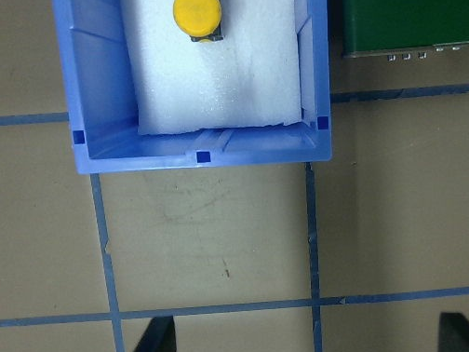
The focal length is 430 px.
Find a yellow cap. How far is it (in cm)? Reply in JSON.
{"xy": [196, 6], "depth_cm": 34.3}
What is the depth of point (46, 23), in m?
0.447
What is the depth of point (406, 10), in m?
0.381
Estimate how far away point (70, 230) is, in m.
0.493
